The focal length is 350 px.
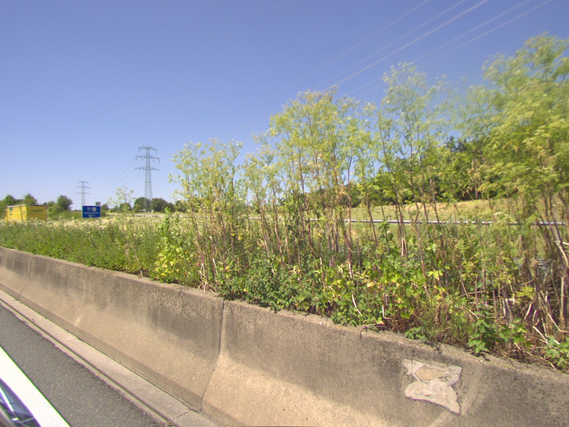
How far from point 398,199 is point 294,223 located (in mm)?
1079

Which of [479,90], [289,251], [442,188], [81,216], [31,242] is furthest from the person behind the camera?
[81,216]

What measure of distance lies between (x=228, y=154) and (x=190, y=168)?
1.44 feet

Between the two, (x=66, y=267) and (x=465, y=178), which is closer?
(x=465, y=178)

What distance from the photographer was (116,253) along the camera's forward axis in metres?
5.00

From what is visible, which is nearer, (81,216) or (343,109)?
(343,109)

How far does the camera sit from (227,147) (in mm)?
3483

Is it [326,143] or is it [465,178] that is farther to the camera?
[326,143]

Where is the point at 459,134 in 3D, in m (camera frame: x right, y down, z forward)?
(1.25, -0.55, 2.55)

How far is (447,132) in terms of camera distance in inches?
92.1

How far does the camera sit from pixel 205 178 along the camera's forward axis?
3.42 meters

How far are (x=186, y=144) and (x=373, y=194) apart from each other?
205cm

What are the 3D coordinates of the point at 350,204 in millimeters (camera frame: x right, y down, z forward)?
(466, -65, 2522)

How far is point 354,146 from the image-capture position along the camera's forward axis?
2548mm

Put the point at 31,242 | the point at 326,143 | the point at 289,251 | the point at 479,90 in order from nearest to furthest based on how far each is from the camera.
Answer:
the point at 479,90
the point at 326,143
the point at 289,251
the point at 31,242

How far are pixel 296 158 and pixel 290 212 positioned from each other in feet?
2.13

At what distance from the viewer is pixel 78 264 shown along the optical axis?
530 centimetres

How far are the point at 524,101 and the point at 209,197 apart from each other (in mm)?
2971

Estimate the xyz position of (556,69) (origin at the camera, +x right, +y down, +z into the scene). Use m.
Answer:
(1.69, -0.87, 2.21)

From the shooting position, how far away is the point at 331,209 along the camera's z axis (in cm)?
290

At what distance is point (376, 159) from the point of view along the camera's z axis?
2.43 metres

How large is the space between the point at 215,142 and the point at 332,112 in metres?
1.21

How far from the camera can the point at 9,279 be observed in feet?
25.4
